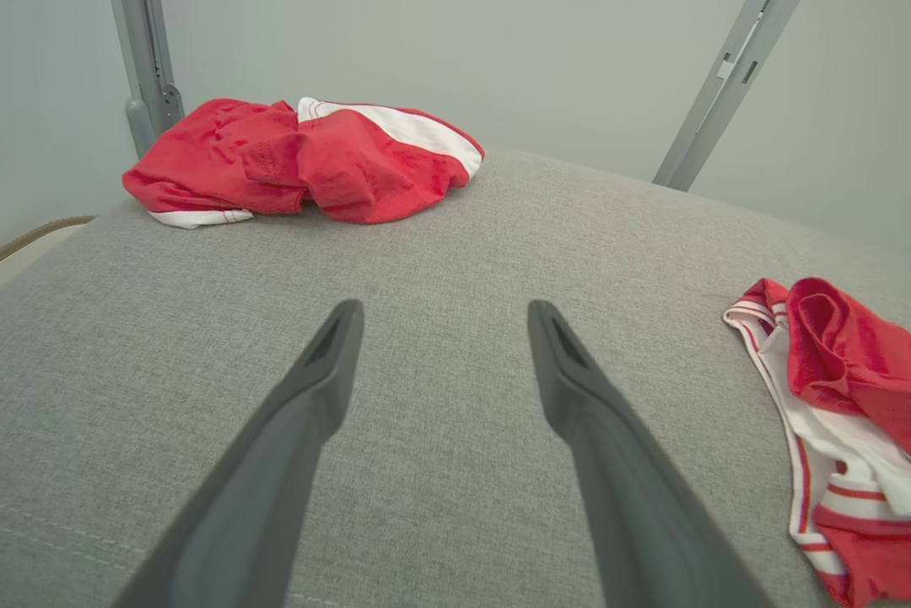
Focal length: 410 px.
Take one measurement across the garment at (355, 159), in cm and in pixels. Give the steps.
Actual span ~ 27.7 cm
Edges: (134, 165), (483, 156)
Apparent span = sqrt((483 - 134)**2 + (165 - 156)**2) = 349 px
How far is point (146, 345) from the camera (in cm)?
20.4
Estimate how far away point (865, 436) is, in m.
0.211
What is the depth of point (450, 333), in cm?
23.6
